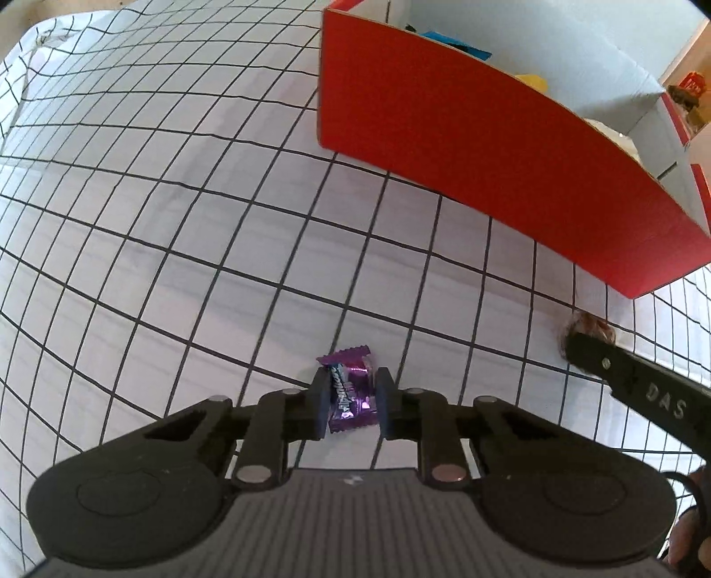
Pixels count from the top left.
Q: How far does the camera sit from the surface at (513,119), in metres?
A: 0.127 metres.
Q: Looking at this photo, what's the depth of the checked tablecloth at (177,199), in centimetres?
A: 19.3 centimetres.
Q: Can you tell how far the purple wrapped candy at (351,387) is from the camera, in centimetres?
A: 14.7 centimetres.
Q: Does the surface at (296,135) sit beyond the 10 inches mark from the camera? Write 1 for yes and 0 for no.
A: 0
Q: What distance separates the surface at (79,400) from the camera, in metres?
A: 0.147 metres.
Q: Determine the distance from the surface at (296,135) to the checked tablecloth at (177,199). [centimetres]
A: 9.4 centimetres.
